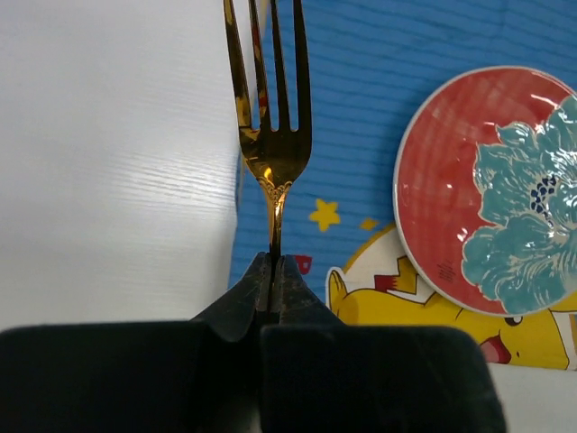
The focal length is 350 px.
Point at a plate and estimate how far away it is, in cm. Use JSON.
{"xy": [485, 179], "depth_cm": 31.4}
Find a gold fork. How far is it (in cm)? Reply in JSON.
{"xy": [277, 153], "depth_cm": 13.1}
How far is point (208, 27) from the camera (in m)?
0.288
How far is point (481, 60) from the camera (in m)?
0.312
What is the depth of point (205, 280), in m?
0.290
